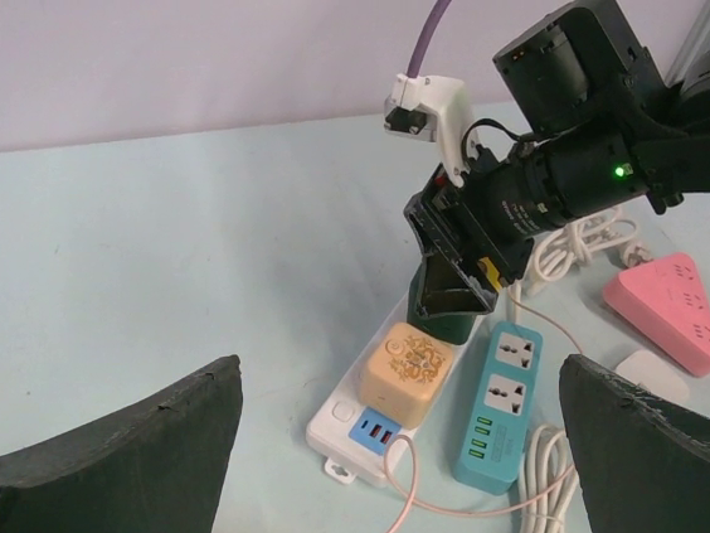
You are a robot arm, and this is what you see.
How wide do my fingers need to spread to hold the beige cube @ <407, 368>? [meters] around 0.059 m
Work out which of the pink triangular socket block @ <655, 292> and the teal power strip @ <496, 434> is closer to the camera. the teal power strip
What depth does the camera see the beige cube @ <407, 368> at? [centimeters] around 41.2 cm
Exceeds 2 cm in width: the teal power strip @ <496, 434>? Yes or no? yes
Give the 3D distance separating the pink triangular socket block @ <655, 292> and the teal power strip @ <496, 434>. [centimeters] around 24.5 cm
